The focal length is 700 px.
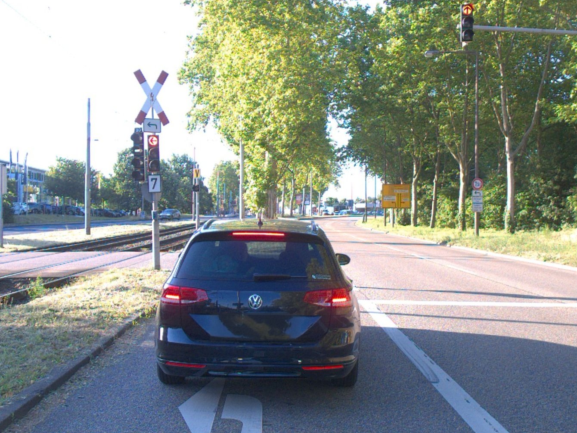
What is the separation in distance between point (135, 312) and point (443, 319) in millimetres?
4511

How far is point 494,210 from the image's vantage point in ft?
201

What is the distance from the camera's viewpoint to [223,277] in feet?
17.7

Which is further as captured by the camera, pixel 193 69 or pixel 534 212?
pixel 193 69

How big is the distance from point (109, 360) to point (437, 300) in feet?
23.5

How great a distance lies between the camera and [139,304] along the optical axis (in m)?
10.7

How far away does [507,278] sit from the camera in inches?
684

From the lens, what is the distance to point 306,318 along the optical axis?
5.37 meters

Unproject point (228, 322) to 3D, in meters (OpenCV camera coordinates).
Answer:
(-0.47, 0.80, 5.45)

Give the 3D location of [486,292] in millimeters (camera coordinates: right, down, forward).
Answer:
(4007, 1470, 14095)

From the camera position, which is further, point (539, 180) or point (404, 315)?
point (539, 180)

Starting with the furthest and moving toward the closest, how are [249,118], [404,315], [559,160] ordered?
[559,160]
[249,118]
[404,315]

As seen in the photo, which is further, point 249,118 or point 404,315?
point 249,118

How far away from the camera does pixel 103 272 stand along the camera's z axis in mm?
16671

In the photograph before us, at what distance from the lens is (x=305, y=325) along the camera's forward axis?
17.7 ft

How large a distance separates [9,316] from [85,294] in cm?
248

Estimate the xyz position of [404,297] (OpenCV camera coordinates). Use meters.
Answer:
(2.19, 1.44, 13.09)

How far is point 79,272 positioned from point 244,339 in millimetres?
13027

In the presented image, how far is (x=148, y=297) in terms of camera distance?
11405mm

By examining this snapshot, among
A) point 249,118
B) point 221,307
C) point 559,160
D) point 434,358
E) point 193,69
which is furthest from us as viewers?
point 193,69

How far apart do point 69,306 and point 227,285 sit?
5.48m

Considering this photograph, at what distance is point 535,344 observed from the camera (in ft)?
27.7

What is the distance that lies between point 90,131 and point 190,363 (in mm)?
40037
